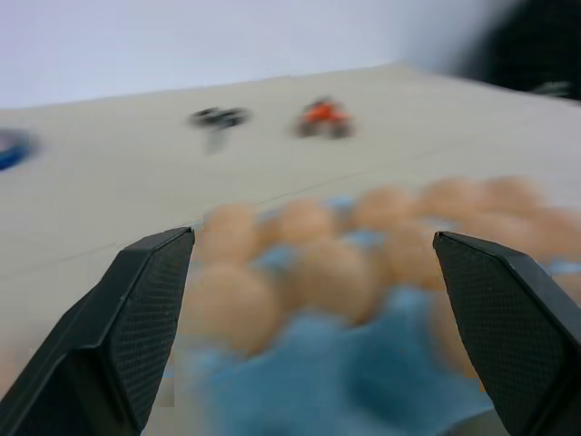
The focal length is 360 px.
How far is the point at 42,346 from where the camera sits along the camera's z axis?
0.186 feet

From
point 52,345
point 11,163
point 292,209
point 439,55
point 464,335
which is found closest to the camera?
point 52,345

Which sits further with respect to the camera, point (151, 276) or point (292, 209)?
point (292, 209)

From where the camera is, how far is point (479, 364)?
3.09 inches

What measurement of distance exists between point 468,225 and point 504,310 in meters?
0.126

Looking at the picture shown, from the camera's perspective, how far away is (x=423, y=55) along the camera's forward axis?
820mm

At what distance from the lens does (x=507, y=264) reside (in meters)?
0.072

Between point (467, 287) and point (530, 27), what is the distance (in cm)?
102.9

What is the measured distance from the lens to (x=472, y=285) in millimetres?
83

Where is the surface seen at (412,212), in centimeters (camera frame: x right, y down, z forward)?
(6.8, -0.4, 19.5)

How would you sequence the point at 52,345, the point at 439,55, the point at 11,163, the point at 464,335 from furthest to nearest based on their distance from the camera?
the point at 439,55
the point at 11,163
the point at 464,335
the point at 52,345

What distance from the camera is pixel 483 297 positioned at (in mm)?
78

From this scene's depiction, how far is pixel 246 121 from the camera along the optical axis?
0.464 m

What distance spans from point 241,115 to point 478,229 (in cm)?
37.2

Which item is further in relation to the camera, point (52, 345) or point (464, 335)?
point (464, 335)

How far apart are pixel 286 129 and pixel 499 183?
0.895 ft

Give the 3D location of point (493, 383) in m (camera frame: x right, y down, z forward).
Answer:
(0.043, 0.035, 0.073)

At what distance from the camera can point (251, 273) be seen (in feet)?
0.488

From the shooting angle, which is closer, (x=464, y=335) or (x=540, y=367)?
(x=540, y=367)

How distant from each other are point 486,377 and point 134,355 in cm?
7.2

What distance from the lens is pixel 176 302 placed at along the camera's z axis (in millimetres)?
88

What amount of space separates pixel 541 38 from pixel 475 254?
1.016 metres

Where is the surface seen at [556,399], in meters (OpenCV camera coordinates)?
(0.045, 0.030, 0.059)
